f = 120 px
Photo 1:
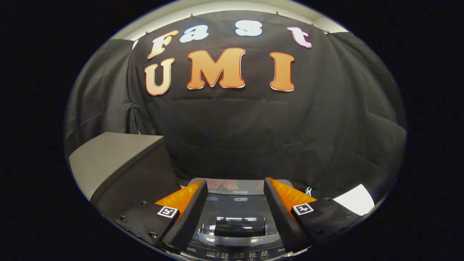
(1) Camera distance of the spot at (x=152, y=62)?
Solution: about 0.619 m
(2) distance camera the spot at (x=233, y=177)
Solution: about 1.005 m
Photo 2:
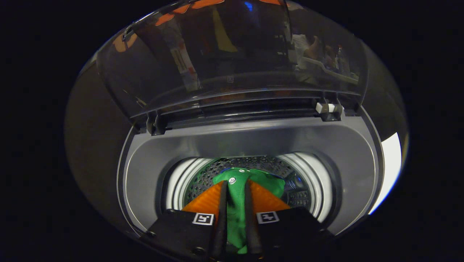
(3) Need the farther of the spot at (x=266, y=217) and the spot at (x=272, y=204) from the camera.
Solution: the spot at (x=272, y=204)
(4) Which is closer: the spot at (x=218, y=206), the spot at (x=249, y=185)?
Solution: the spot at (x=218, y=206)
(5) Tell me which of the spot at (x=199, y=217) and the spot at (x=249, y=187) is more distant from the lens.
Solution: the spot at (x=249, y=187)
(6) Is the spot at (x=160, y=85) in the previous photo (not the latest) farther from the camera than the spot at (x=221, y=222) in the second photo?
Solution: yes
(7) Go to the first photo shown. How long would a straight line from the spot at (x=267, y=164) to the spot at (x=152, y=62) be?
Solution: about 1.399 m
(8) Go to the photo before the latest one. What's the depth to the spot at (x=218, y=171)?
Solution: about 1.000 m
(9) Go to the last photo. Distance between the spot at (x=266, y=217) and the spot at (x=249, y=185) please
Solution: about 0.064 m
